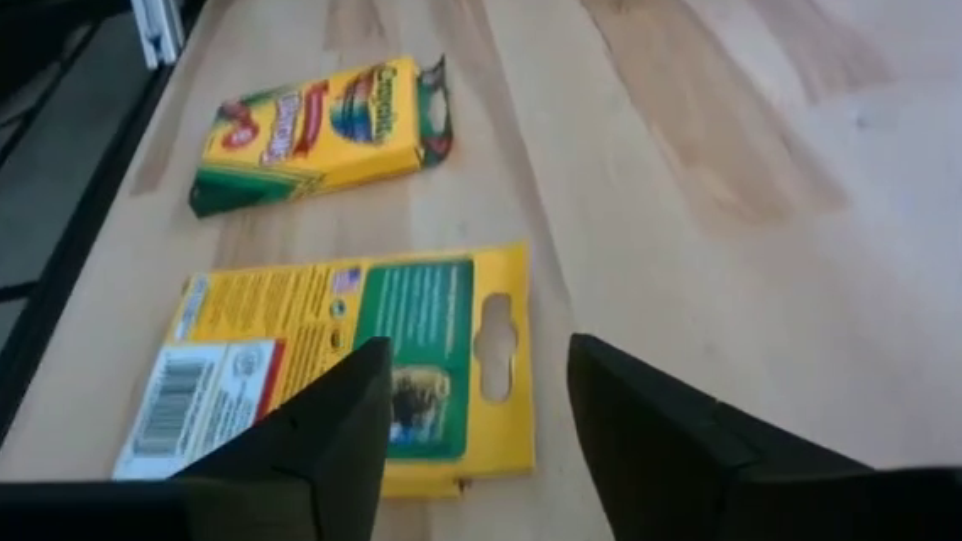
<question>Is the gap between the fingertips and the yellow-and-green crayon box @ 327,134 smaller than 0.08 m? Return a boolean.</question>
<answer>False</answer>
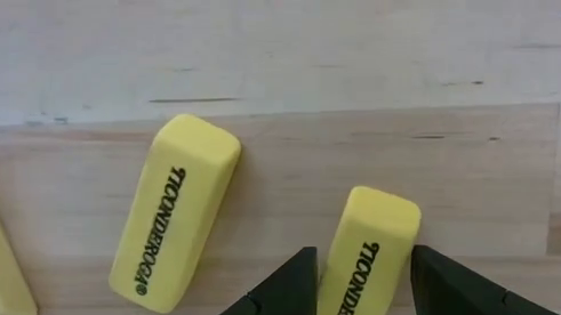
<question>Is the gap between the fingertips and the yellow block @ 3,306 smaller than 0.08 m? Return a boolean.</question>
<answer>False</answer>
